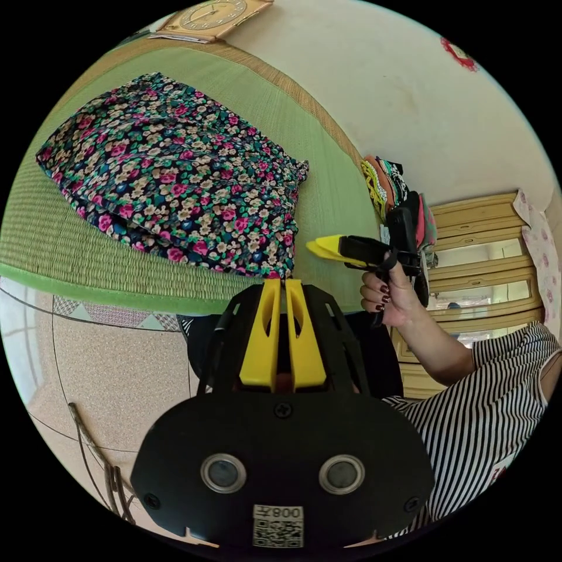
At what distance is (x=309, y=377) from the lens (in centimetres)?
6.3

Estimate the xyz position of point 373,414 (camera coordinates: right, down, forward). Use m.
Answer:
(0.032, 0.046, 0.043)

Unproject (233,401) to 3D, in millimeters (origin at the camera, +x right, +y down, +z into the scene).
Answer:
(-19, 41, 49)

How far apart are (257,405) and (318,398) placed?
22 mm

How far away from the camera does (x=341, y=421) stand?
43mm

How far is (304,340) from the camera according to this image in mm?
79

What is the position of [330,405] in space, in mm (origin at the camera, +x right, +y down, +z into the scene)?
(16, 42, 48)

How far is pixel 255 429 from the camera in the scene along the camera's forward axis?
41mm

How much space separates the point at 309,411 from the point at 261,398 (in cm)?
1.8

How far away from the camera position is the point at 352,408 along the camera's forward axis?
0.046m

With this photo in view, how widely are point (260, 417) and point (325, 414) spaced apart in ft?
0.073

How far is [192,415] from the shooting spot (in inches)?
1.66

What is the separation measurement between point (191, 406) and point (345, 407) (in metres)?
0.056

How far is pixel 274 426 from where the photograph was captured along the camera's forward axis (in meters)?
0.043

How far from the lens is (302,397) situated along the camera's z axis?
5.1 cm

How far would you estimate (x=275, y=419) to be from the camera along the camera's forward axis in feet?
0.146
